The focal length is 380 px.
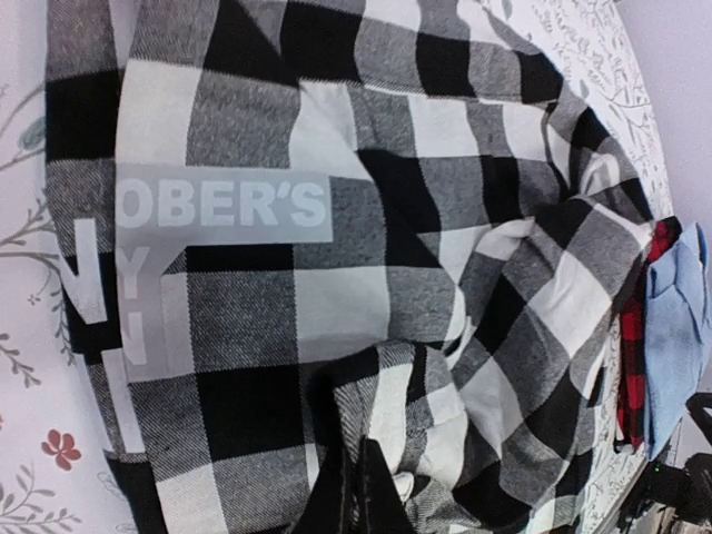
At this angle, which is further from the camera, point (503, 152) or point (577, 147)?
point (577, 147)

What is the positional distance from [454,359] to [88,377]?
0.536ft

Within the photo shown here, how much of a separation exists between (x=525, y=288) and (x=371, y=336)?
8.3cm

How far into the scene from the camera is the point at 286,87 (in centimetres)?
12.4

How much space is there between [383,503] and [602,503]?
0.46 m

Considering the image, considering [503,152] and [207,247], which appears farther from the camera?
[503,152]

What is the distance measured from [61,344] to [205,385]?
2.30 inches

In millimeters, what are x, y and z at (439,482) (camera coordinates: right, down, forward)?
(33, 83, 124)

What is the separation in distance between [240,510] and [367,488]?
0.280ft

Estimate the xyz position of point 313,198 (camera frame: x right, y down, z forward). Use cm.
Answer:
(-1.4, -2.3, 13.8)

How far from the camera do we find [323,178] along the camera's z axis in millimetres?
140

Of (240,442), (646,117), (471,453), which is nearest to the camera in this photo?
(240,442)

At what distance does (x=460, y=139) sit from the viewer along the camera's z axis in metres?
0.19

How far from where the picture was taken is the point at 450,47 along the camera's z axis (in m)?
0.19

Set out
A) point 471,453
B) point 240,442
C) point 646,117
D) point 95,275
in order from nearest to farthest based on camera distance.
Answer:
point 95,275 < point 240,442 < point 471,453 < point 646,117

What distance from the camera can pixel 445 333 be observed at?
16.7 centimetres

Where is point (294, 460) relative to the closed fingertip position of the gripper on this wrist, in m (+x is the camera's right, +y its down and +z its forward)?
(-0.023, 0.026, 0.040)

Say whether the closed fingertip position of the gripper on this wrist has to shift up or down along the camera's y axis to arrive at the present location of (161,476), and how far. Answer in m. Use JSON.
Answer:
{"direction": "down", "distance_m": 0.022}

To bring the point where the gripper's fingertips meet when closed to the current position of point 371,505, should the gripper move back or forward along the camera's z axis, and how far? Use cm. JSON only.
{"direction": "back", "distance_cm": 3.1}

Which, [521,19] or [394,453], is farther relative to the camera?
[521,19]

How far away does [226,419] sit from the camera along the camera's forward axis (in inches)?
4.80

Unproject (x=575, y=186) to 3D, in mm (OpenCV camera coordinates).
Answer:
(156, -53, 230)

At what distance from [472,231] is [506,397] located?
0.09m

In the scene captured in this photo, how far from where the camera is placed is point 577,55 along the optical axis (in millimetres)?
294

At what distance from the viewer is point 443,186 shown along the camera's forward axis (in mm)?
189

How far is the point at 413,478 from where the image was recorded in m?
0.12

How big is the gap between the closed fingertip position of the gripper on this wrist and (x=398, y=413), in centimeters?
2.1
